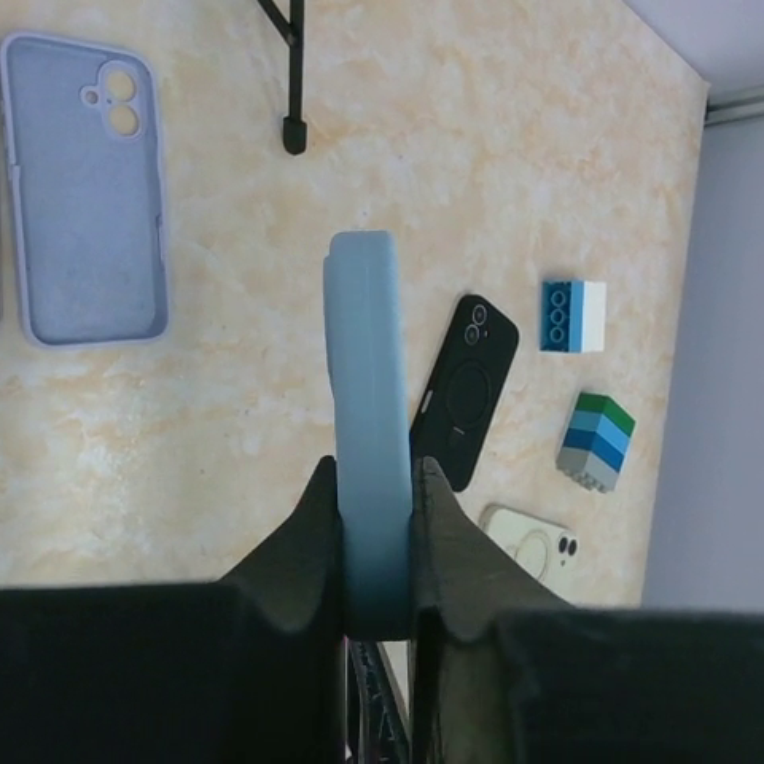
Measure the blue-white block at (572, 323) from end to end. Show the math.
Real span ≈ 6.3 cm
Endpoints: (571, 352), (574, 281)
Span in the image = √((574 - 571)² + (352 - 281)²) = 71 px
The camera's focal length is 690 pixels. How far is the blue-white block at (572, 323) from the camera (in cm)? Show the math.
Depth = focal length · real span / span in the image = 690 · 6.3 / 71 = 61.2 cm
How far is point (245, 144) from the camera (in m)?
0.414
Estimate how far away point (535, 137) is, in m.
0.600
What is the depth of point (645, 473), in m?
0.790
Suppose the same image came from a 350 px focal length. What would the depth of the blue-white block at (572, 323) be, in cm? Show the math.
Depth = focal length · real span / span in the image = 350 · 6.3 / 71 = 31.1 cm
